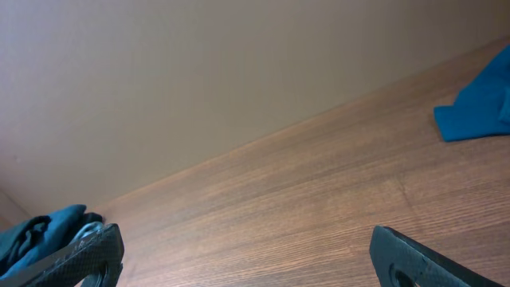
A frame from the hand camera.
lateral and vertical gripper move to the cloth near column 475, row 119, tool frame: Right 29.5 cm, then down 4.2 cm.
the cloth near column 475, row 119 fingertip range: 39.1 cm.
